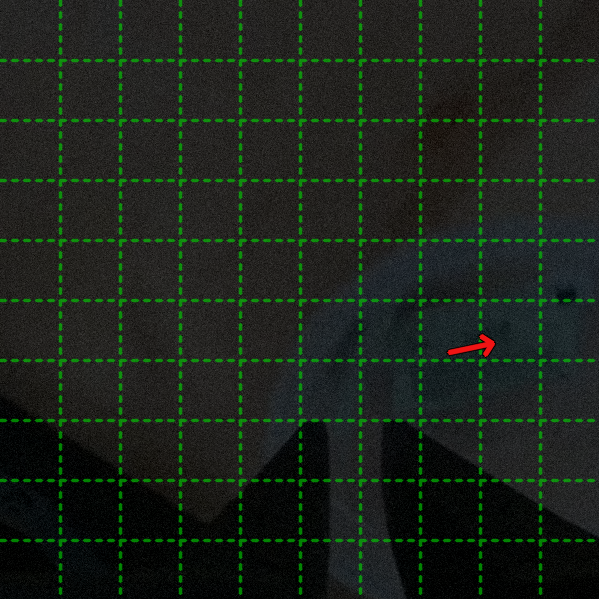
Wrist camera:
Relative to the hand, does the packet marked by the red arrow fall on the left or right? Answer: right
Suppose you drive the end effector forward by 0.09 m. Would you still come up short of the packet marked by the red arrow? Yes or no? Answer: no
